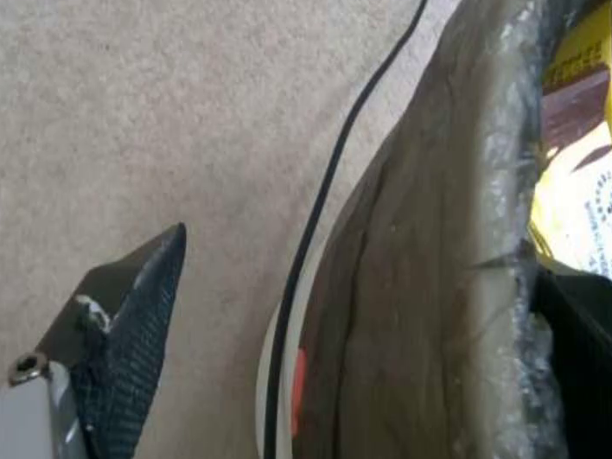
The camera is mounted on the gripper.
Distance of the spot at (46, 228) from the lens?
about 26.7 cm
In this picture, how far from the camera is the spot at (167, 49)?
about 31.9 cm
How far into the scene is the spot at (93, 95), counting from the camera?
about 29.3 cm
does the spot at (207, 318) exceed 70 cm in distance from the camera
nope
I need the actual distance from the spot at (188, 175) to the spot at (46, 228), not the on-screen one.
about 9.8 cm
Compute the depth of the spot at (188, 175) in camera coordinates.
about 31.0 cm
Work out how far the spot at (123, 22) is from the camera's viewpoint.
about 30.9 cm
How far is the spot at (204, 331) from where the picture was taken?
about 29.5 cm
